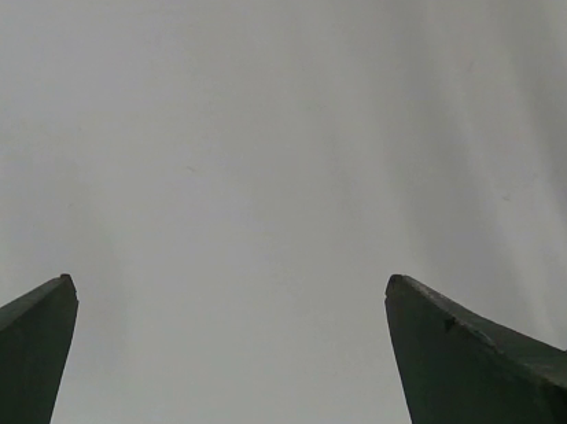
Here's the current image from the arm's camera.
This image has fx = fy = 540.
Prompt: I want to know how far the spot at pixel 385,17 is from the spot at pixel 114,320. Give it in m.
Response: About 0.371 meters

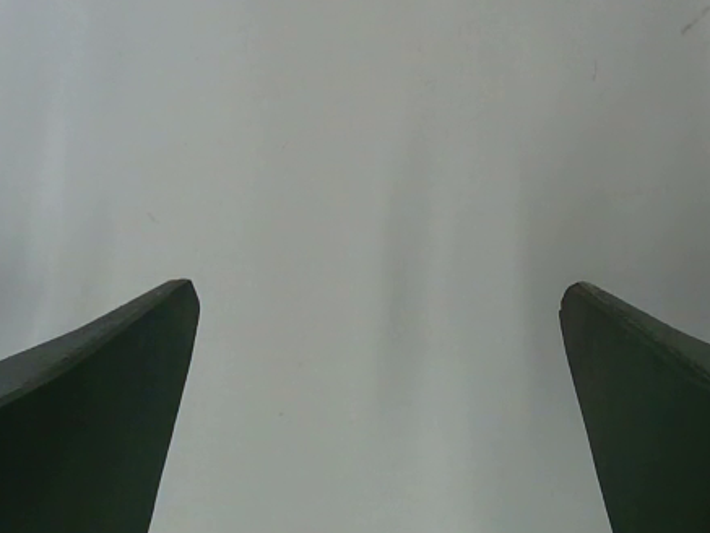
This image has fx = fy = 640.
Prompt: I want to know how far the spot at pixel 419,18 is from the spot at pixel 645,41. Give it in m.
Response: About 0.119 meters

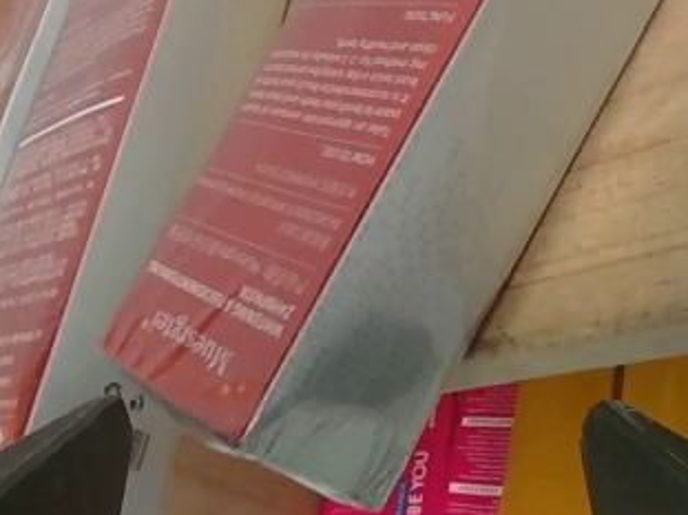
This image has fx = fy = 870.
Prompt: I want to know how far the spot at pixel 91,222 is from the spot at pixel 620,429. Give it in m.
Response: About 0.127 meters

